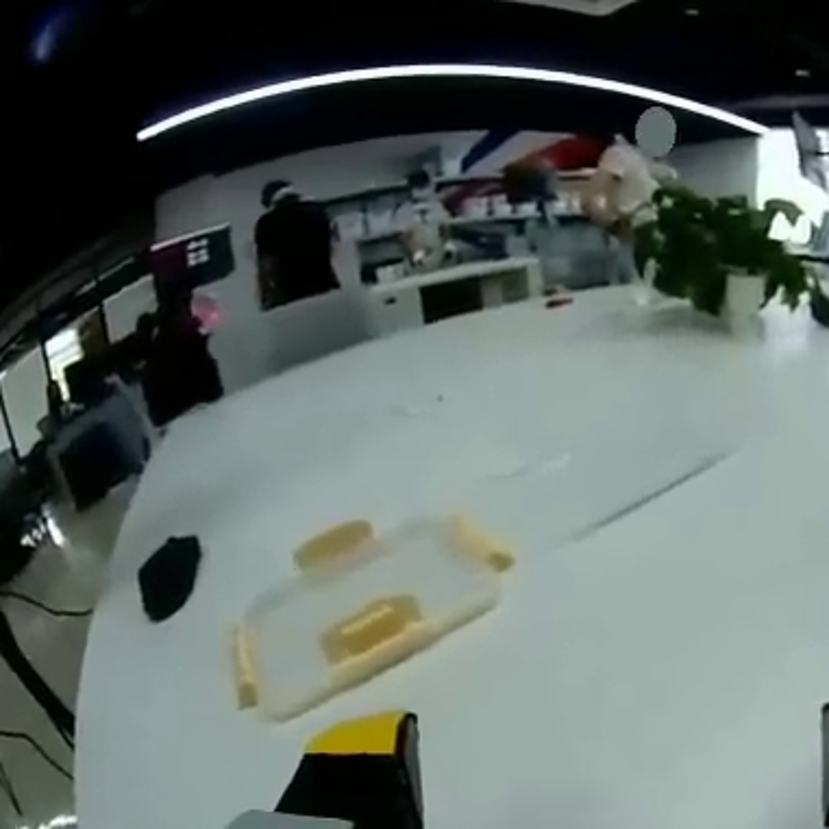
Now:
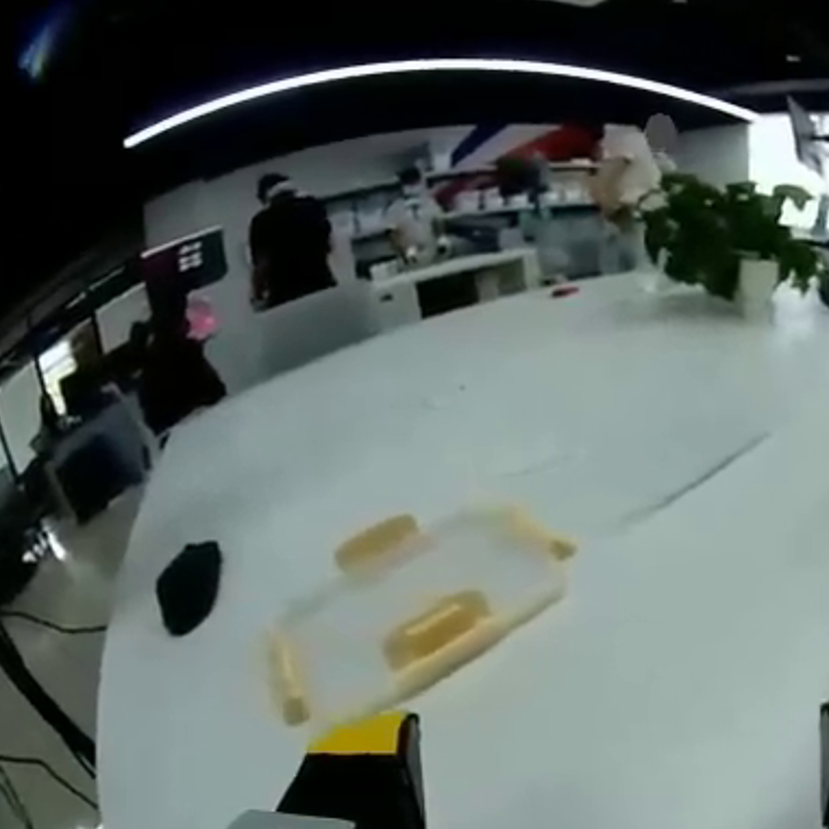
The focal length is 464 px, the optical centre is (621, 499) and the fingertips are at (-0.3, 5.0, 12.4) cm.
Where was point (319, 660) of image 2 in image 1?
[274, 652]
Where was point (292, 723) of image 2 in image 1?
[243, 707]
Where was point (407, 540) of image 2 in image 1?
[363, 545]
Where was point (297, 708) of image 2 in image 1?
[249, 694]
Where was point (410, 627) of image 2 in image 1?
[345, 626]
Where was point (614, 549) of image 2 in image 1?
[558, 561]
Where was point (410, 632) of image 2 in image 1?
[345, 630]
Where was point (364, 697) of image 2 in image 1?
[307, 688]
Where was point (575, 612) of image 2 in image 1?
[509, 620]
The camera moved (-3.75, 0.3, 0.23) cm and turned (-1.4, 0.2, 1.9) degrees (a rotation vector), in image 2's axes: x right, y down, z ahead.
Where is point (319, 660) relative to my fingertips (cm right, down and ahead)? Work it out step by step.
Match in image 1: (274, 652)
Lens distortion: too large to triangulate
Depth by eye: about 21.9 cm
Right of the camera: about -17.8 cm
Down from the camera: about 9.5 cm
From the fingertips = (right, down, depth) - fingertips = (-17.8, 9.5, 21.9) - (-0.3, 5.0, 12.4) = (-17.5, 4.5, 9.5) cm
Between the fingers? no
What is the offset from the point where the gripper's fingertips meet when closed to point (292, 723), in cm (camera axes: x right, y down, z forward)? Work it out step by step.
Match in image 1: (243, 707)
Lens distortion: too large to triangulate
Depth by eye: about 18.1 cm
Right of the camera: about -17.8 cm
Down from the camera: about 12.1 cm
From the fingertips = (right, down, depth) - fingertips = (-17.8, 12.1, 18.1) - (-0.3, 5.0, 12.4) = (-17.5, 7.1, 5.7) cm
Between the fingers? no
